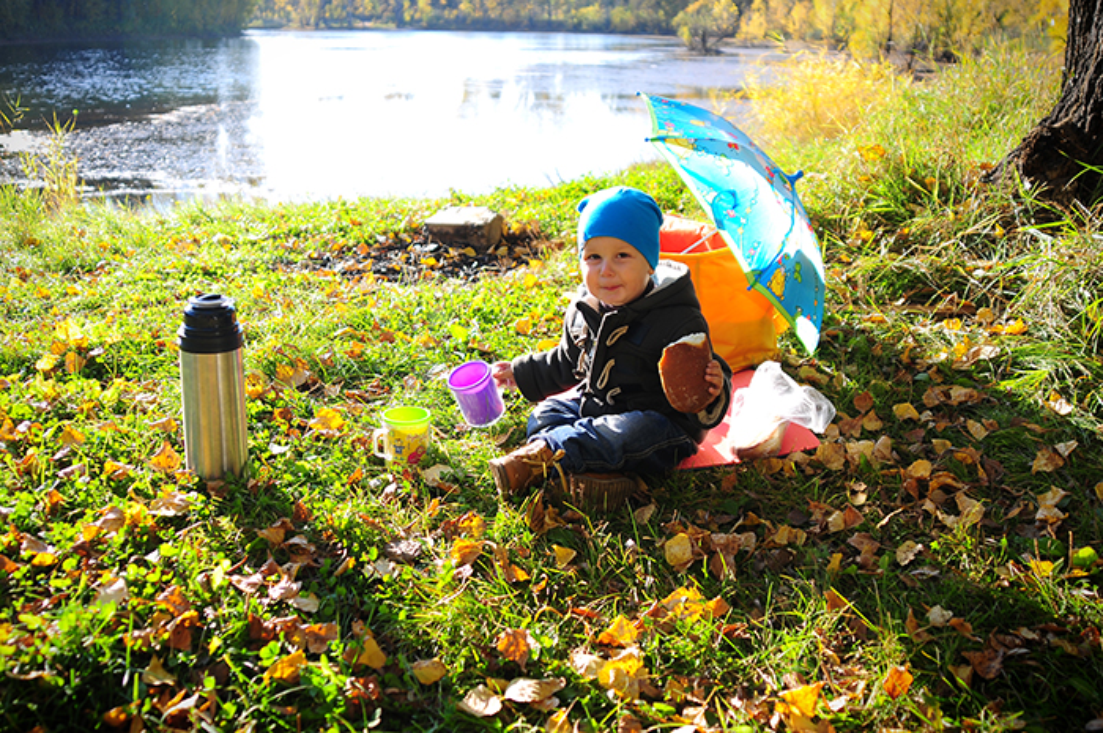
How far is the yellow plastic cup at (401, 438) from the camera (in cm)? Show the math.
Edges: (372, 436), (430, 436)
Real size ~ 24.4 cm
Apparent size = 430 - 372 = 58 px
Focal length ~ 690 px
Distance from the camera = focal length * real size / apparent size = 690 * 24.4 / 58 = 290.3 cm
